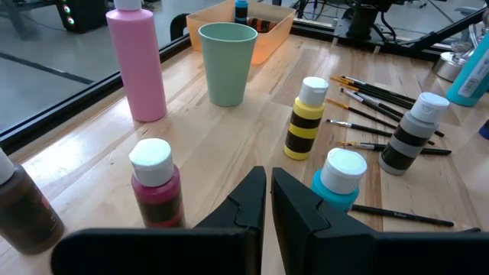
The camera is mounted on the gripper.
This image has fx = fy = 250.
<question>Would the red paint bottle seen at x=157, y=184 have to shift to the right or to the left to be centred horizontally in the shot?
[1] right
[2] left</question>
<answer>1</answer>
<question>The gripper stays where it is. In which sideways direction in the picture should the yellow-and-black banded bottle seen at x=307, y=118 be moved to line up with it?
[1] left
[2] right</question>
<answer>1</answer>
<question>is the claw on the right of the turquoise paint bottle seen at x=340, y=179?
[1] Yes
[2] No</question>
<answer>2</answer>
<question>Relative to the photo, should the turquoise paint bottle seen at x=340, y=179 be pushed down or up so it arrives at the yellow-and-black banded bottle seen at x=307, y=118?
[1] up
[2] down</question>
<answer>1</answer>
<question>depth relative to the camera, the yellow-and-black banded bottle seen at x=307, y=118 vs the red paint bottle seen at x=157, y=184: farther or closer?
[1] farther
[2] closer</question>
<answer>1</answer>
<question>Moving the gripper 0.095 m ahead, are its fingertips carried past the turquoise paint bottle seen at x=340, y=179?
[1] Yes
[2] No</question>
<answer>1</answer>
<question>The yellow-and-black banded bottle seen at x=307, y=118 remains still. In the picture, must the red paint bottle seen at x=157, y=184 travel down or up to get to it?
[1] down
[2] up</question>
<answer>2</answer>
